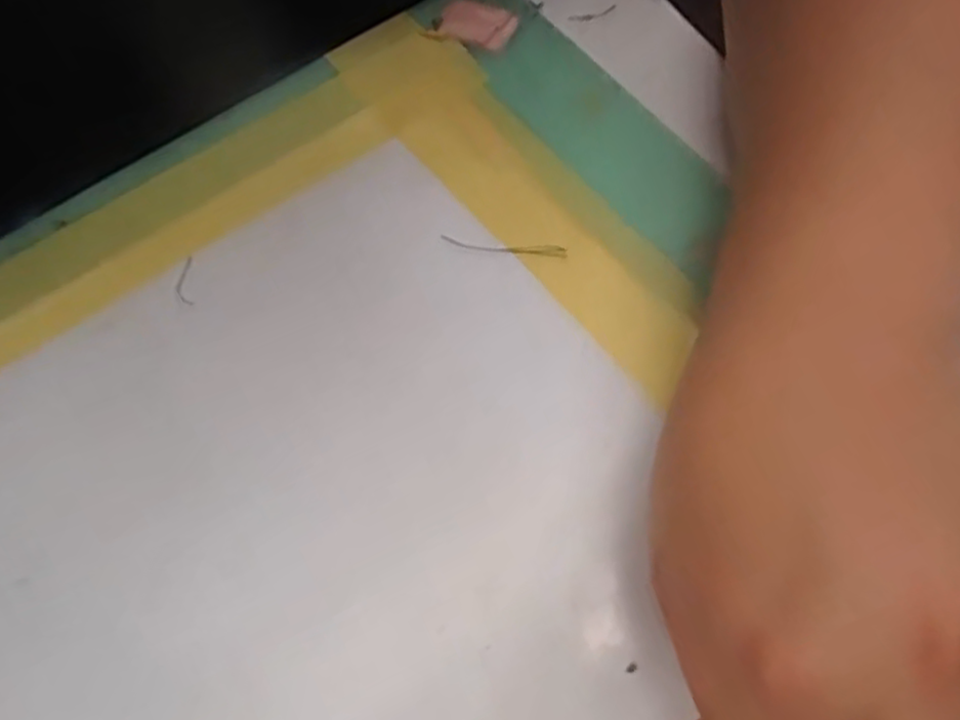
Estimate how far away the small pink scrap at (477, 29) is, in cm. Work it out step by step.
Edges: (440, 14), (515, 32)
Actual size ~ 3.2 cm
Apparent size = sqrt((515 - 440)**2 + (32 - 14)**2) = 77 px
Focal length ~ 690 px
Depth = focal length * actual size / apparent size = 690 * 3.2 / 77 = 28.7 cm
